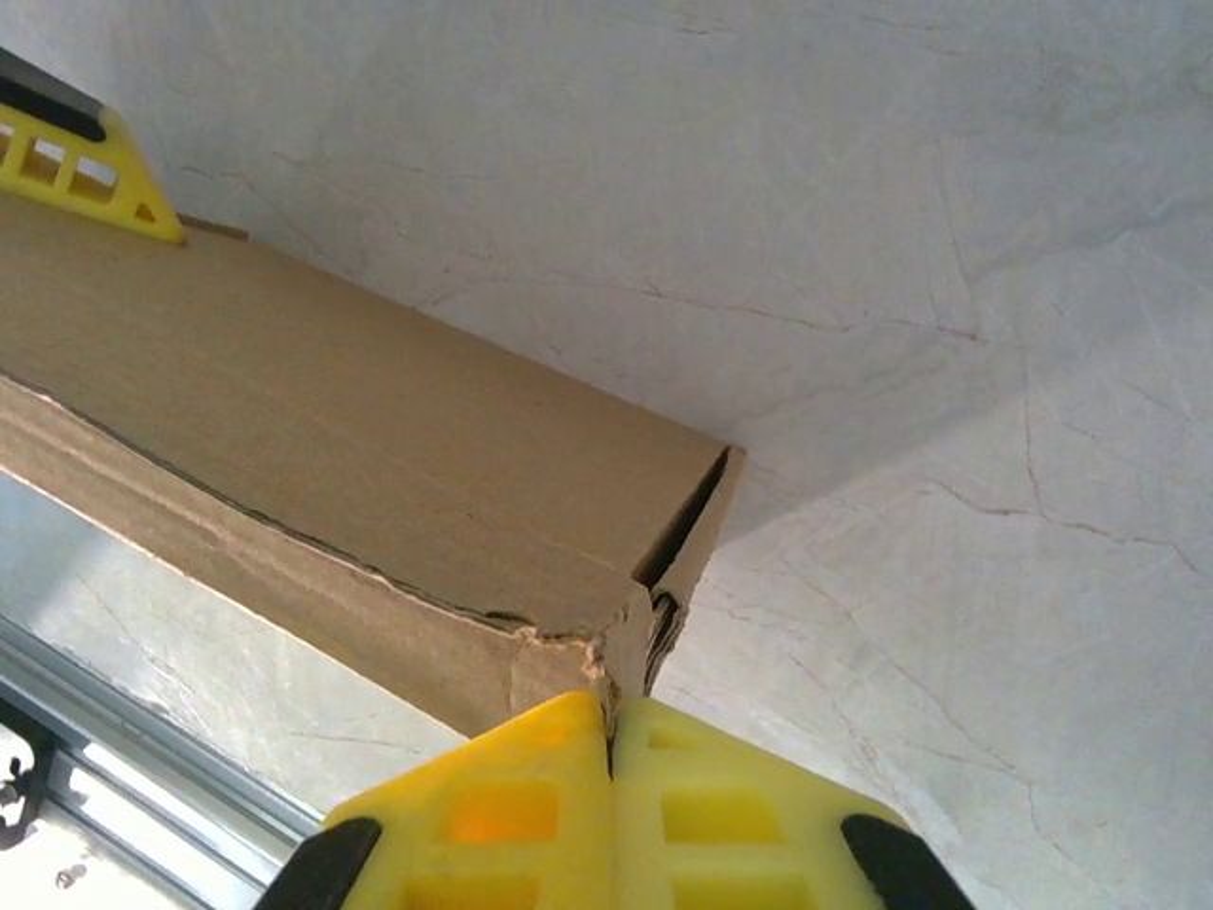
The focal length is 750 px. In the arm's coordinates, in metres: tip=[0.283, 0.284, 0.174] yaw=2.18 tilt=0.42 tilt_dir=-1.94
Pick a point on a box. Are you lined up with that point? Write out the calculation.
Box: pixel (482, 529)
Where the gripper would land: (723, 508)
Error right in the picture ≈ -0.028 m
Error up in the picture ≈ 0.019 m (measured parallel to the ground, though from here the point appears below the landing spot)
Picture right, in the arm's axes = (cos(yaw), sin(yaw)) = (cos(2.18), sin(2.18)) = (-0.572, 0.820)
Picture up, in the arm's axes = (-sin(yaw), cos(yaw)) = (-0.820, -0.572)
Move = error right · picture right + error up · picture up = -0.028 · (-0.572, 0.820) + 0.019 · (-0.820, -0.572) = (0.000, -0.034) m
Target = tip + move = (0.283, 0.284) + (0.000, -0.034) = (0.283, 0.250) m
Length of the move = √(0.000² + (-0.034)²) = 0.034 m
Lined up (within 0.02 m)? 0.034 ≥ 0.02, so no
